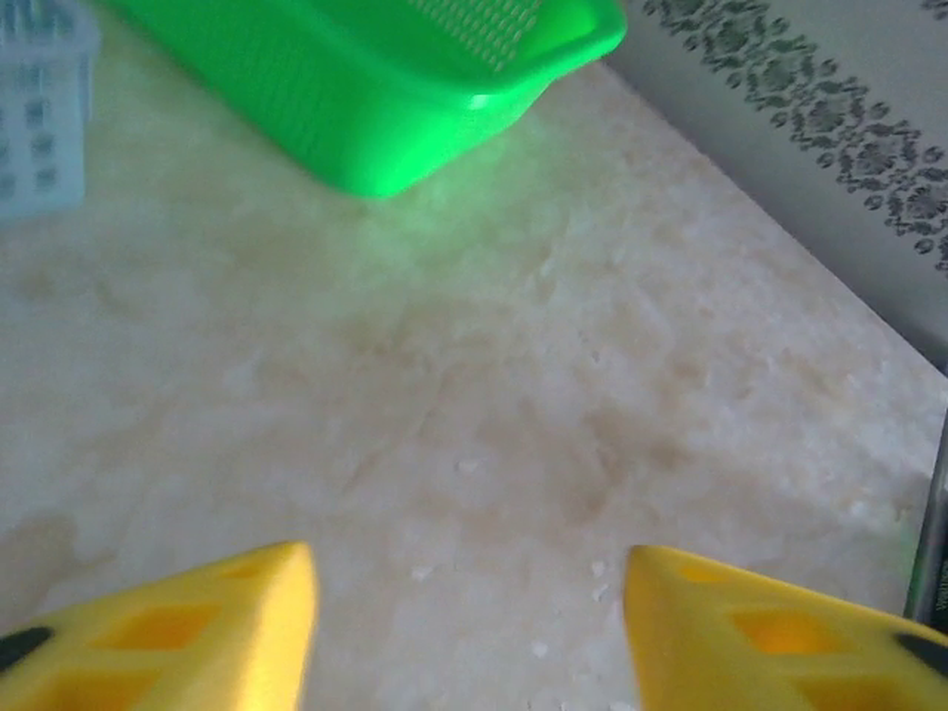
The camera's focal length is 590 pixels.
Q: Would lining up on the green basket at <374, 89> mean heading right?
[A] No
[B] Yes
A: [A] No
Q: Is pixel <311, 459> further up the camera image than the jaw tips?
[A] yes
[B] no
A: [A] yes
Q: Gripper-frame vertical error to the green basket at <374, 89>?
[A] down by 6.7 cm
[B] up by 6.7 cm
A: [B] up by 6.7 cm
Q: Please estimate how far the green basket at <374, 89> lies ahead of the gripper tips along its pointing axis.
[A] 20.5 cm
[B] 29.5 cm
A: [A] 20.5 cm
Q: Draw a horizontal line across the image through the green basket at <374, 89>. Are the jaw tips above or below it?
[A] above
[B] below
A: [B] below
